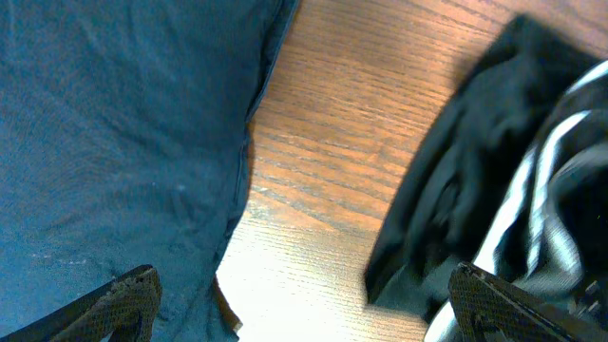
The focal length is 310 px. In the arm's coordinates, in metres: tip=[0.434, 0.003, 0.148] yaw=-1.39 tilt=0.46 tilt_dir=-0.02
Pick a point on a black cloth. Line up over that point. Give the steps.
Black cloth: pixel (488, 123)
Going straight down, the gripper lands at: (285, 211)
Offset right in the image: about 0.170 m
Offset up in the image: about 0.076 m
Image right, in the arm's axes = (cos(yaw), sin(yaw)) = (cos(-1.39), sin(-1.39)) = (0.180, -0.984)
Image up, in the arm's axes = (-sin(yaw), cos(yaw)) = (0.984, 0.180)
Move = offset right * image right + offset up * image up = 0.170 * (0.180, -0.984) + 0.076 * (0.984, 0.180) = (0.105, -0.154) m
Goal = tip + move = (0.434, 0.003) + (0.105, -0.154) = (0.539, -0.151) m
Length of the move = sqrt(0.105^2 + (-0.154)^2) = 0.186 m
Lined up already (within 0.02 m)? 0.186 >= 0.02, so no
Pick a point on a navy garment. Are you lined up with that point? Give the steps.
Navy garment: pixel (134, 76)
Going straight down, the gripper lands at: (285, 211)
Offset right in the image: about -0.090 m
Offset up in the image: about 0.087 m
Image right, in the arm's axes = (cos(yaw), sin(yaw)) = (cos(-1.39), sin(-1.39)) = (0.180, -0.984)
Image up, in the arm's axes = (-sin(yaw), cos(yaw)) = (0.984, 0.180)
Move = offset right * image right + offset up * image up = -0.090 * (0.180, -0.984) + 0.087 * (0.984, 0.180) = (0.069, 0.104) m
Goal = tip + move = (0.434, 0.003) + (0.069, 0.104) = (0.503, 0.107) m
Length of the move = sqrt(0.069^2 + 0.104^2) = 0.125 m
Lined up (within 0.02 m)? 0.125 >= 0.02, so no
